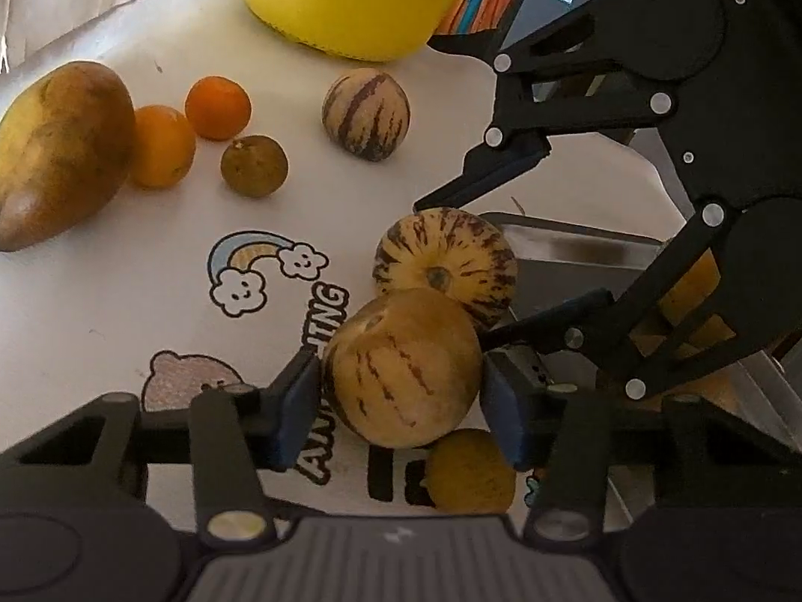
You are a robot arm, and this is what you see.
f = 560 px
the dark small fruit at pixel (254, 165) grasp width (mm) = 29
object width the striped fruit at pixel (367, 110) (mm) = 48
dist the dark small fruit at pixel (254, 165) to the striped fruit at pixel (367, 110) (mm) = 84
